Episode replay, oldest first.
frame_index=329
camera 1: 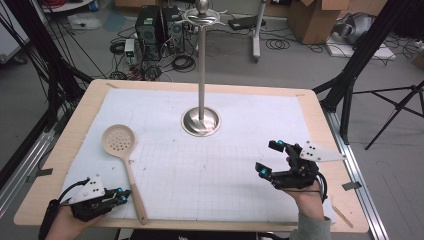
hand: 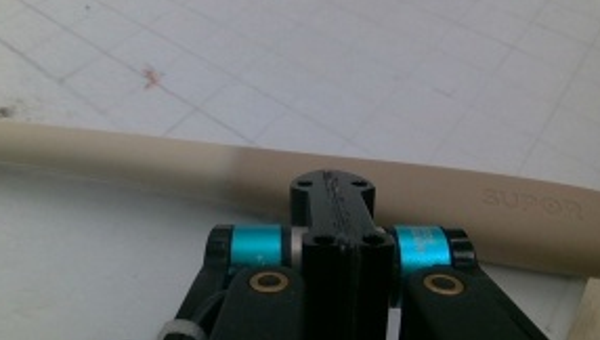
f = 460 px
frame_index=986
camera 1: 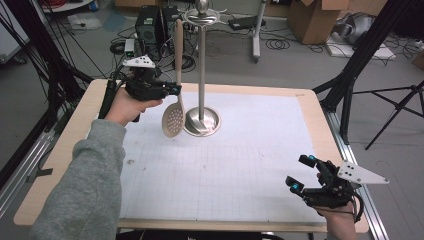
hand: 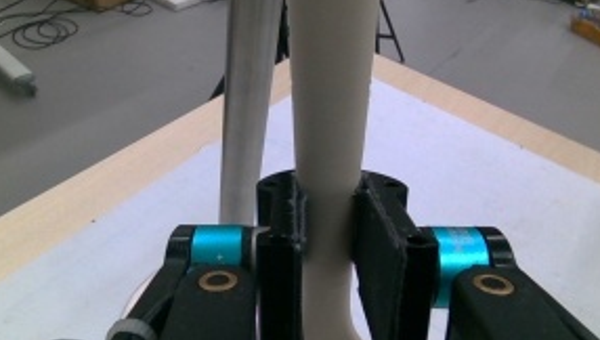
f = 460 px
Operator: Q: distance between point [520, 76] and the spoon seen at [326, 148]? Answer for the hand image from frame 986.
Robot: About 234.8 centimeters.
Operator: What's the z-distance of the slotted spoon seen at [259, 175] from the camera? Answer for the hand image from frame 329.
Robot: About 10.4 centimeters.
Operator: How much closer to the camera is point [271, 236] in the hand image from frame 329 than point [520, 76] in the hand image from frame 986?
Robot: 208.6 centimeters.
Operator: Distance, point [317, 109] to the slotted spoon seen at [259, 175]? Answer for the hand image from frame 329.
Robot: About 5.7 centimeters.
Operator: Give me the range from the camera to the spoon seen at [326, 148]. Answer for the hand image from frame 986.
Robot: About 9.4 centimeters.
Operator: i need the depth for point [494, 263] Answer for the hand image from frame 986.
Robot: About 8.0 centimeters.
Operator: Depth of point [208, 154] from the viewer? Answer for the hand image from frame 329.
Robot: About 10.6 centimeters.
